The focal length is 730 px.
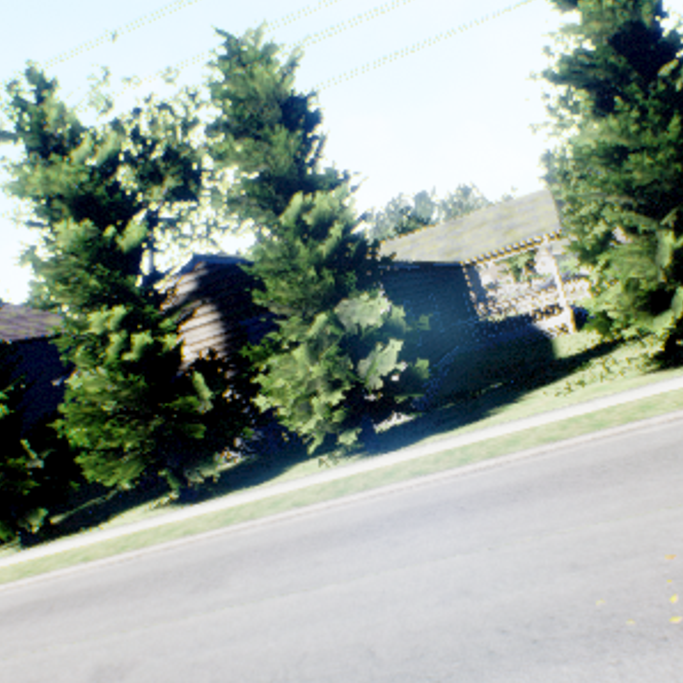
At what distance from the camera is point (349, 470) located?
670 inches

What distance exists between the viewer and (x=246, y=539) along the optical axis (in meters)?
14.1

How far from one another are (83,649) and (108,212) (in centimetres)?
1231

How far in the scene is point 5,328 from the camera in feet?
125

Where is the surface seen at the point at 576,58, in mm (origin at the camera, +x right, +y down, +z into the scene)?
(5367, -6304, 16749)

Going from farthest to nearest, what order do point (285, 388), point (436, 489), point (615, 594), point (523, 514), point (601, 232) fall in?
point (601, 232)
point (285, 388)
point (436, 489)
point (523, 514)
point (615, 594)

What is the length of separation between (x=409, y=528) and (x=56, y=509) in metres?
19.1

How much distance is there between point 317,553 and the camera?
1158cm

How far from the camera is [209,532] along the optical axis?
1532 centimetres

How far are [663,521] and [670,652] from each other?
2.93 meters

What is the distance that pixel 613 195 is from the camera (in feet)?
54.4

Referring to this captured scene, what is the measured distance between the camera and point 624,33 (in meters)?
15.9

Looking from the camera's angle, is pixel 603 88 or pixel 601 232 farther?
pixel 601 232

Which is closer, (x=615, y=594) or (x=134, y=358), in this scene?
(x=615, y=594)

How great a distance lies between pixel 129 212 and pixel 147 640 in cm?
1370

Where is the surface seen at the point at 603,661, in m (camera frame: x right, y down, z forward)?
(2.18, 2.66, 5.66)

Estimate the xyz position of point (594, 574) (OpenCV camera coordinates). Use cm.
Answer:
(270, 248, 735)

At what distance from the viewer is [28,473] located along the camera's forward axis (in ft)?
70.9

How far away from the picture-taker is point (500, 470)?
12.9 meters

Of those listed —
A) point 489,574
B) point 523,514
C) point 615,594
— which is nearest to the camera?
point 615,594

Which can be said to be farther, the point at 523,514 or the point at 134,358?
the point at 134,358

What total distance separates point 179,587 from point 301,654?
4965 mm

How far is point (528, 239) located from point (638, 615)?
25282mm
